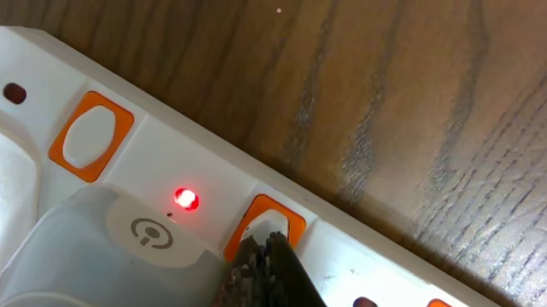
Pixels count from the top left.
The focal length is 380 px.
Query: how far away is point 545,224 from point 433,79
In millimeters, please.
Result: 54 millimeters
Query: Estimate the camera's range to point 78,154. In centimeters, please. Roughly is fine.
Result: 10 centimeters
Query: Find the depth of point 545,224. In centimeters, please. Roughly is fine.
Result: 12 centimeters
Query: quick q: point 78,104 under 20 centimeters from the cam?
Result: Yes
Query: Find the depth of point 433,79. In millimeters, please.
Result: 109 millimeters
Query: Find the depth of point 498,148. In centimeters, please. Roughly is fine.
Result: 11 centimeters
